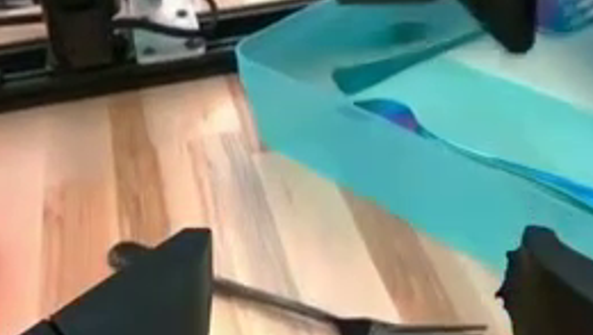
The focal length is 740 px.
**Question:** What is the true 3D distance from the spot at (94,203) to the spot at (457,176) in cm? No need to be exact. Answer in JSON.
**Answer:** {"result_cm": 22}

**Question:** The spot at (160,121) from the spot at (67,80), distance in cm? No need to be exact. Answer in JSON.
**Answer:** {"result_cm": 8}

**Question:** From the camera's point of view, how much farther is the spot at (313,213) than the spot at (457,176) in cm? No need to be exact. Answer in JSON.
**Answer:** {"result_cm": 6}

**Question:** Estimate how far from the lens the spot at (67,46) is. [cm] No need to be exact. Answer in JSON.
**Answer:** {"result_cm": 53}

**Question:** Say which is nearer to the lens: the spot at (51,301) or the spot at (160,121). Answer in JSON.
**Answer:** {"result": "spot at (51,301)"}

